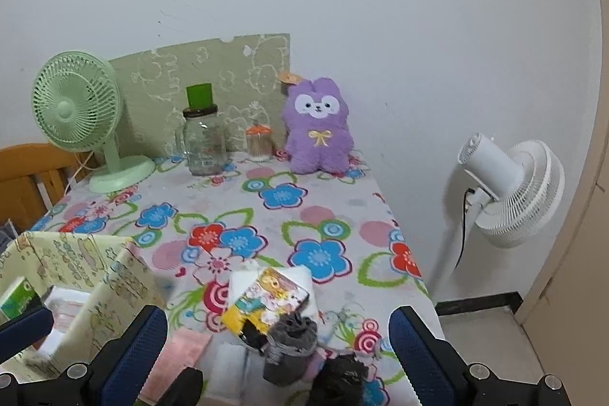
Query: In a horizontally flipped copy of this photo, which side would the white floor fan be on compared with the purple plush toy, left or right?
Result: left
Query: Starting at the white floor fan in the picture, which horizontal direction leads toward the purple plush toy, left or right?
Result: left
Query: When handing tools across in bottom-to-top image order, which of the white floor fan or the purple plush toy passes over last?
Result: the purple plush toy
